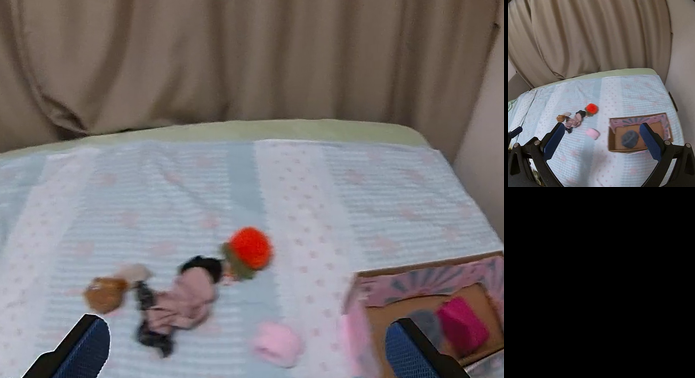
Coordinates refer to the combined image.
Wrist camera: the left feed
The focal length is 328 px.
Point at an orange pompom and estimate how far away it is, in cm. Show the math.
Pixel: (252, 246)
Edge pixels: (227, 266), (267, 237)
Size in the image = sqrt((267 - 227)^2 + (266 - 237)^2) = 49 px
Real size: about 8.0 cm
Distance = focal length * real size / size in the image = 328 * 8.0 / 49 = 53.6 cm
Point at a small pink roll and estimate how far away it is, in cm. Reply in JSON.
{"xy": [277, 350], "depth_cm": 42.5}
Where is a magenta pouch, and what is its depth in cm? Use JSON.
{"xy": [462, 328], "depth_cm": 40.8}
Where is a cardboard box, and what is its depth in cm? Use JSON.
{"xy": [371, 377], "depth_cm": 35.5}
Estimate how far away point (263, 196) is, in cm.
64.9
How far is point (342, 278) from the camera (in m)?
0.520
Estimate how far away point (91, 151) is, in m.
0.762
